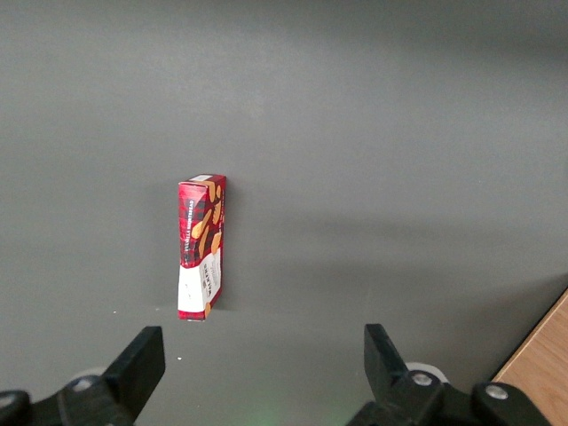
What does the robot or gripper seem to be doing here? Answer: It seems to be getting ready to pick something up from the grey surface.
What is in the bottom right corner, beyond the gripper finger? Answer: A brown, wood-look surface
Kindly provide the distance between the point at <185, 238> and the red snack box seen at <203, 257>. In m, please. Digits only. Answer: 0.052
Camera-to-red snack box seen at <203, 257> range? In m, please. Digits only. Answer: 0.510
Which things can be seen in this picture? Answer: A red and white snack box, a grey surface, two black gripper fingers and part of a wood-look surface.
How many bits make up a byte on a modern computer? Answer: Eight bits
